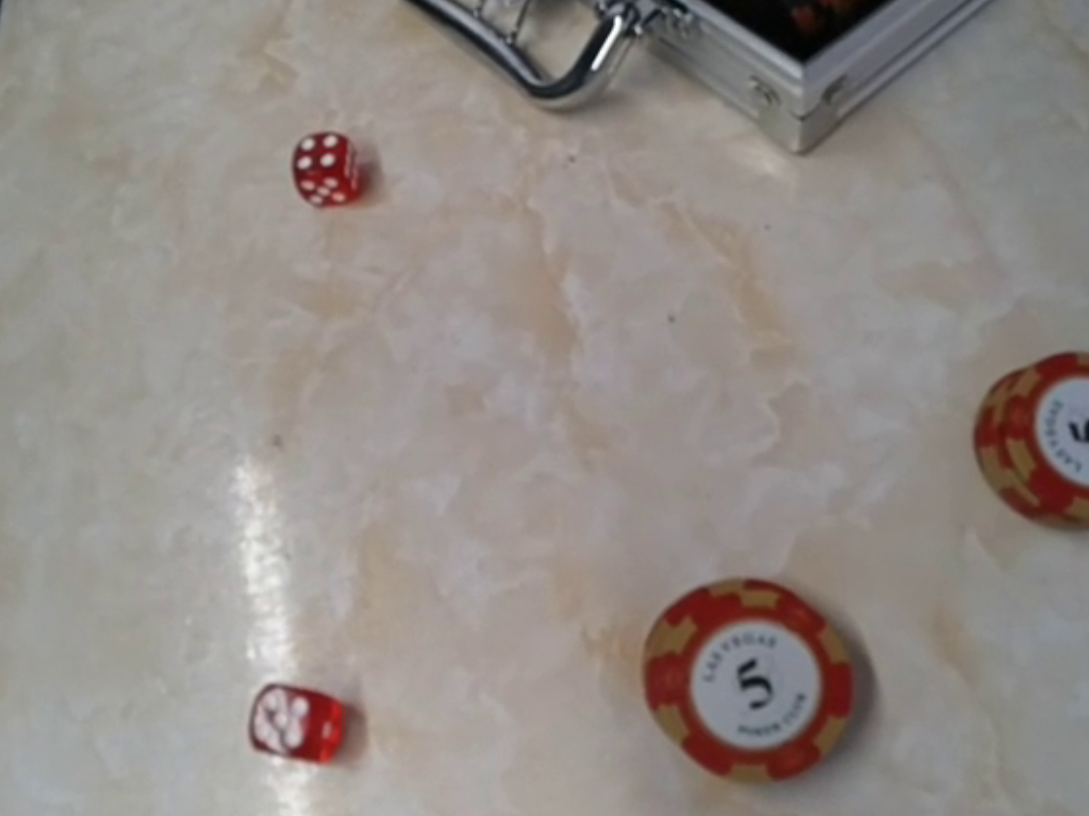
Query: Would a 40 mm slot accommodate the red die at <296, 721> widthwise?
Result: Yep
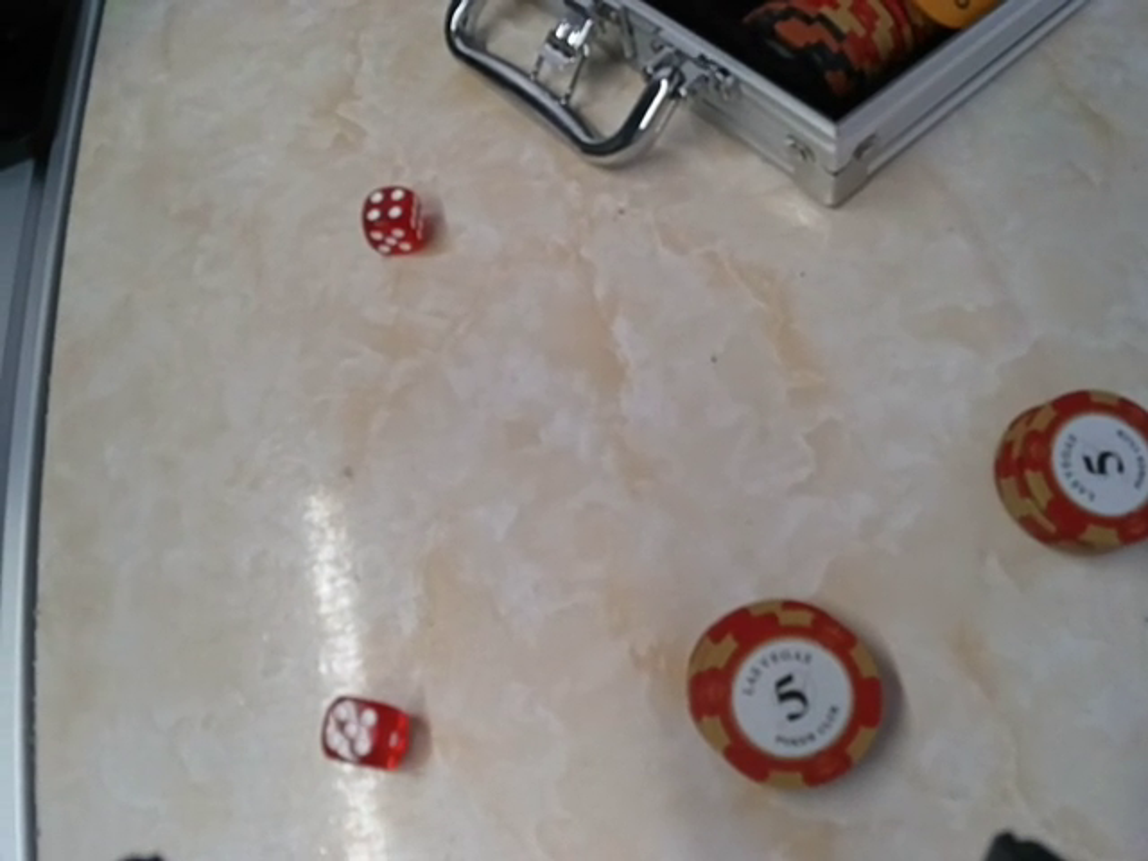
Query: Would a 84 mm slot accommodate the red-and-white chip at <786, 700> widthwise?
Result: Yep
